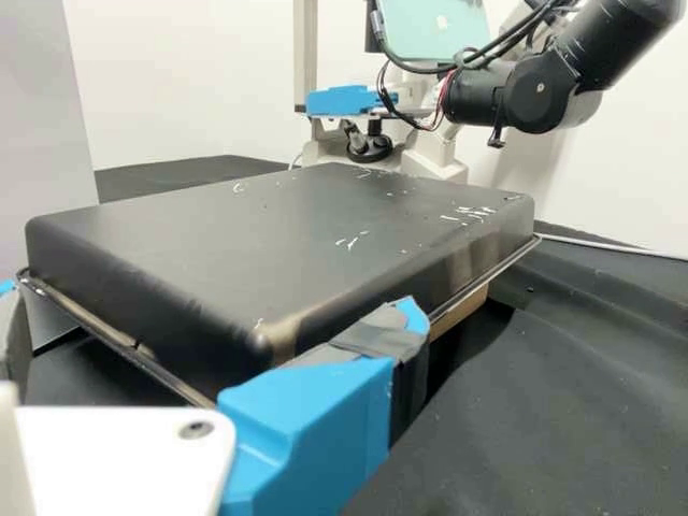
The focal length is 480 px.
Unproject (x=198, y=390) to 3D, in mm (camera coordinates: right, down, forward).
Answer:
(-72, 66, 243)

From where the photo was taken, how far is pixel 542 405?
0.341 meters

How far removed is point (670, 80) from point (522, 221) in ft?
1.195

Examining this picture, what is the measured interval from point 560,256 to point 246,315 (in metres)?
0.504

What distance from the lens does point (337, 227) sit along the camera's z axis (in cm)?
35.3

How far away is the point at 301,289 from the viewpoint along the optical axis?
253 millimetres

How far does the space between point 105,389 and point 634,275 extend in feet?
1.815

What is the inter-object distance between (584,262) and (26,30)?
0.601 m

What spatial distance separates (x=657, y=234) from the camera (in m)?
0.675

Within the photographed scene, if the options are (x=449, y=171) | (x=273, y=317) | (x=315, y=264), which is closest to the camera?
(x=273, y=317)

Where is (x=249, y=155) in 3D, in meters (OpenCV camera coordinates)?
(-0.238, -0.271, 1.251)

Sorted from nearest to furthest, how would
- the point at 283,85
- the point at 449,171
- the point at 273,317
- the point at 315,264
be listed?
the point at 273,317, the point at 315,264, the point at 449,171, the point at 283,85

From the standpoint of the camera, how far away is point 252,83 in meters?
1.165

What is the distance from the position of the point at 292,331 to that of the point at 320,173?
33.8 cm

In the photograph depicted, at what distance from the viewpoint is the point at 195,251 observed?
0.987 feet

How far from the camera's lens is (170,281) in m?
0.261

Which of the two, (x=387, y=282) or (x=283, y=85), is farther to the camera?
(x=283, y=85)

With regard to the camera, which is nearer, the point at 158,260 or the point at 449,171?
the point at 158,260

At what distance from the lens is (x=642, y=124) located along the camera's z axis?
2.147ft

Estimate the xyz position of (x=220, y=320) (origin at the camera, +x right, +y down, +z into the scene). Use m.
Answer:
(-0.057, 0.029, 0.226)

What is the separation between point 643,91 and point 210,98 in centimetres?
97.7

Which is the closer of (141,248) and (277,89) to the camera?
(141,248)

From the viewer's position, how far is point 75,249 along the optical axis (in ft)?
1.035
